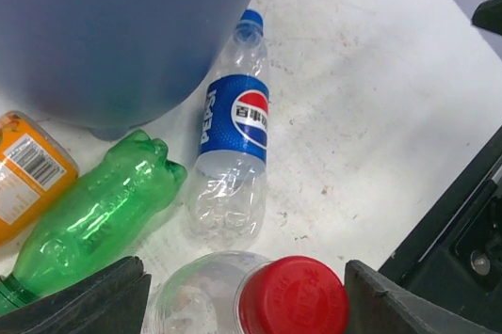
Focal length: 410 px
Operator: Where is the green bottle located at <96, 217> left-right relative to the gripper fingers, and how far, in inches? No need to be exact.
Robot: 4 inches left or so.
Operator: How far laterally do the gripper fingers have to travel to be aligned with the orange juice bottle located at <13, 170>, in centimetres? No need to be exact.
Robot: About 15 centimetres left, I think.
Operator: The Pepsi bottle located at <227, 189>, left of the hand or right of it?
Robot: Looks like left.
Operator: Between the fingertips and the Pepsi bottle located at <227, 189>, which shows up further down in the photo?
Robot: The fingertips are further down in the photo.
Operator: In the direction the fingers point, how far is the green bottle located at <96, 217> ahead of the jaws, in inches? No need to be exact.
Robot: About 4 inches.
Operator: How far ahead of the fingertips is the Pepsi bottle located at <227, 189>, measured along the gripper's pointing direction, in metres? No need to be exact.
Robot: That'd be 0.15 metres.
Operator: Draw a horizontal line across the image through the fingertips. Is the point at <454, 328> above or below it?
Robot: In the image, the point at <454, 328> is below the fingertips.
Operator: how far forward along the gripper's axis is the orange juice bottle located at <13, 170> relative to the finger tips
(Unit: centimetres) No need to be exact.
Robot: Still 10 centimetres.
